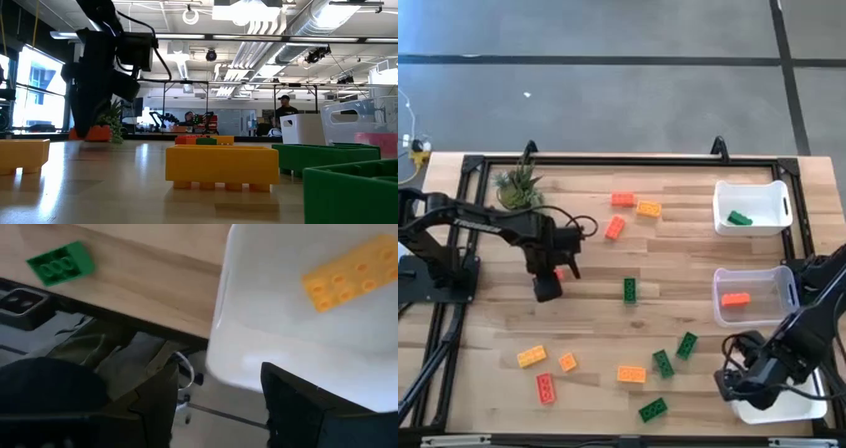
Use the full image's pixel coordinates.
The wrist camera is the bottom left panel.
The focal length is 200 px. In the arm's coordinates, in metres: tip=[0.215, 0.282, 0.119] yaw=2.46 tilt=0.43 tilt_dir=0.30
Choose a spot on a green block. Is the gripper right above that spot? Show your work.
Green block: at (61, 262)
Where the gripper would land: (244, 276)
Error right in the picture ≈ -0.187 m
Error up in the picture ≈ 0.007 m
Picture right, in the arm's axes = (cos(yaw), sin(yaw)) = (cos(2.46), sin(2.46)) = (-0.777, 0.630)
Picture up, in the arm's axes = (-sin(yaw), cos(yaw)) = (-0.630, -0.777)
Move = error right * picture right + error up * picture up = -0.187 * (-0.777, 0.630) + 0.007 * (-0.630, -0.777) = (0.141, -0.123) m
New position = tip + move = (0.215, 0.282) + (0.141, -0.123) = (0.356, 0.159) m
Length of the move = sqrt(0.141^2 + (-0.123)^2) = 0.187 m
Lined up (within 0.02 m)? 0.187 >= 0.02, so no
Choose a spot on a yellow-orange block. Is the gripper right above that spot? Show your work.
Yellow-orange block: at (351, 275)
Where the gripper would land: (244, 276)
Error right in the picture ≈ 0.091 m
Error up in the picture ≈ 0.012 m
Picture right, in the arm's axes = (cos(yaw), sin(yaw)) = (cos(2.46), sin(2.46)) = (-0.777, 0.630)
Picture up, in the arm's axes = (-sin(yaw), cos(yaw)) = (-0.630, -0.777)
Move = error right * picture right + error up * picture up = 0.091 * (-0.777, 0.630) + 0.012 * (-0.630, -0.777) = (-0.078, 0.048) m
New position = tip + move = (0.215, 0.282) + (-0.078, 0.048) = (0.137, 0.330) m
Length of the move = sqrt((-0.078)^2 + 0.048^2) = 0.092 m
Lined up (within 0.02 m)? 0.092 >= 0.02, so no
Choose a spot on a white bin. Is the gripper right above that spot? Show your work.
White bin: at (292, 342)
Where the gripper would land: (244, 276)
Error right in the picture ≈ 0.064 m
Error up in the picture ≈ -0.069 m
Picture right, in the arm's axes = (cos(yaw), sin(yaw)) = (cos(2.46), sin(2.46)) = (-0.777, 0.630)
Picture up, in the arm's axes = (-sin(yaw), cos(yaw)) = (-0.630, -0.777)
Move = error right * picture right + error up * picture up = 0.064 * (-0.777, 0.630) + (-0.069) * (-0.630, -0.777) = (-0.006, 0.094) m
New position = tip + move = (0.215, 0.282) + (-0.006, 0.094) = (0.209, 0.376) m
Length of the move = sqrt((-0.006)^2 + 0.094^2) = 0.094 m
Lined up (within 0.02 m)? 0.094 >= 0.02, so no
